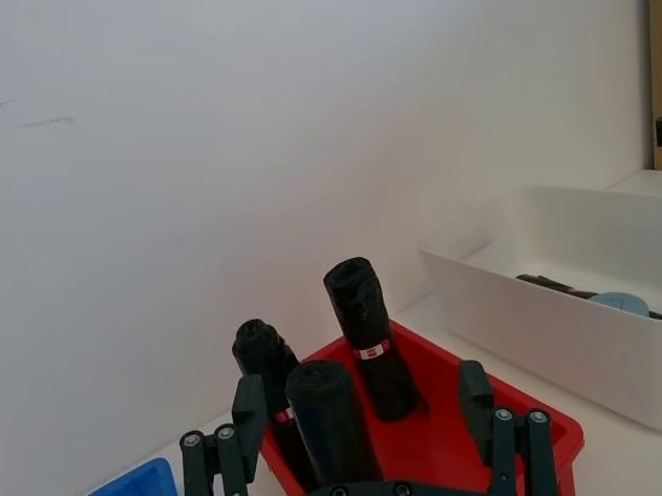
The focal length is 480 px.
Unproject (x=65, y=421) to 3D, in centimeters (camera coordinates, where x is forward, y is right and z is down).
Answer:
(47.5, -25.9, 17.0)

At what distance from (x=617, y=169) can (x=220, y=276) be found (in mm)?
695

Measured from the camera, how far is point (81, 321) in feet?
1.512

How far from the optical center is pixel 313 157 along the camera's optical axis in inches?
21.05

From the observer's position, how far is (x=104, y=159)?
1.446 ft

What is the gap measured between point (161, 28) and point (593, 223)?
0.504 meters

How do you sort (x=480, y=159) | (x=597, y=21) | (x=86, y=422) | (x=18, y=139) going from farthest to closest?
1. (x=597, y=21)
2. (x=480, y=159)
3. (x=86, y=422)
4. (x=18, y=139)

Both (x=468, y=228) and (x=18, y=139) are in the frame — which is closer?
(x=18, y=139)

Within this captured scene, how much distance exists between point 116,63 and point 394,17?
31.0 centimetres

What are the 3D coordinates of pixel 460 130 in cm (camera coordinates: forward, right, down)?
(62.3, 17.3, -15.6)

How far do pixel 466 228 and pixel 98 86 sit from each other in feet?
1.398

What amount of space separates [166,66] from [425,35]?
0.311 metres

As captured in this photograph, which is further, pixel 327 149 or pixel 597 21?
pixel 597 21

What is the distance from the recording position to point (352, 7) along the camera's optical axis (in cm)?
51.7

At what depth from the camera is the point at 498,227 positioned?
1.980ft

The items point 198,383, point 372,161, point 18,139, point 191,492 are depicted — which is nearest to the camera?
point 191,492

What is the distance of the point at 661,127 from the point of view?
0.986 feet

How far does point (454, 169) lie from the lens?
24.87 inches

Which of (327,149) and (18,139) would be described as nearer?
(18,139)

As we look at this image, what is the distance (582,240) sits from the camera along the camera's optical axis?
1.831ft

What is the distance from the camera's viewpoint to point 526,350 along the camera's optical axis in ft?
1.467

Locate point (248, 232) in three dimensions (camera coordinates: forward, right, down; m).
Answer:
(0.519, -0.090, -0.017)

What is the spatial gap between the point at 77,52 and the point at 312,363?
13.50 inches
